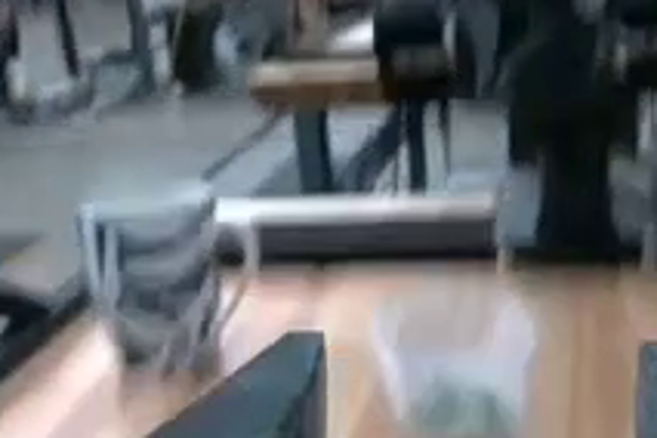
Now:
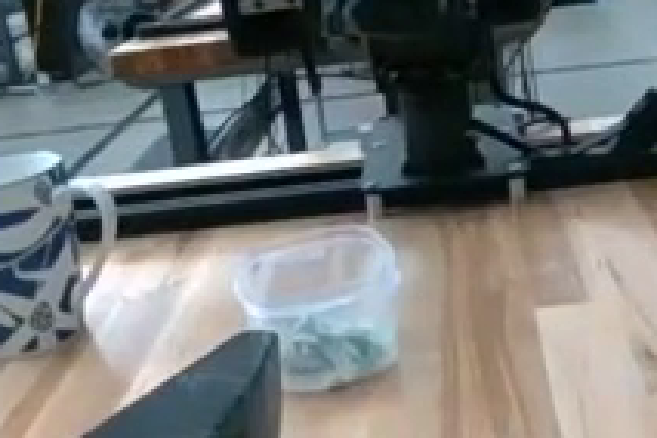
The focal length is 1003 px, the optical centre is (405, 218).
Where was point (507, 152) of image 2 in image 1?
[641, 213]
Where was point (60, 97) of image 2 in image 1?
[191, 107]
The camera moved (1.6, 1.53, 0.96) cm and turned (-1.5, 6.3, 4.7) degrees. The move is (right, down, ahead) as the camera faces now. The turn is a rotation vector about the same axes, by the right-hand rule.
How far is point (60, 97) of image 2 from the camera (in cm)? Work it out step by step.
In image 1: (191, 107)
Lens distortion: small
With the camera's turn undone = (191, 107) rotated by (1.5, -6.3, -4.7) degrees = (62, 100)
Parallax in y = 100 - 97 = 3 px, too small to triangulate
Depth ≈ 505.6 cm
